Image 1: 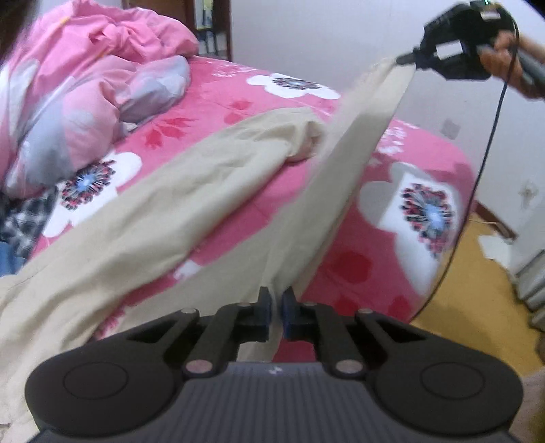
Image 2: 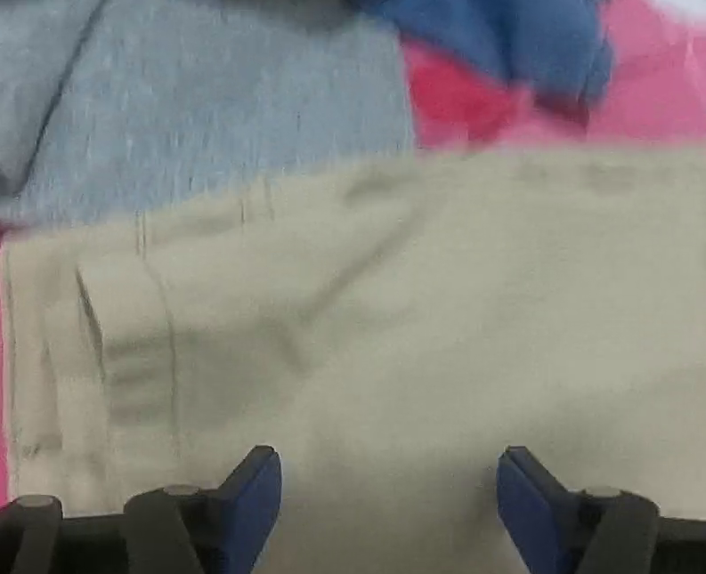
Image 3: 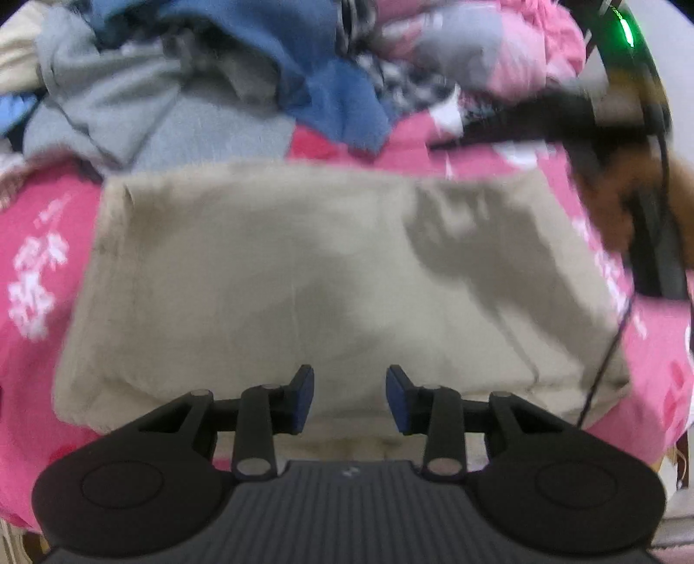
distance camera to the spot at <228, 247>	20.7 cm
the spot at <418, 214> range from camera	26.0 cm
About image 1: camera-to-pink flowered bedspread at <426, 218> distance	33.2 cm
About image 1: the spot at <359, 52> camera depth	100.7 cm
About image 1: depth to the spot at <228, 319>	8.8 cm
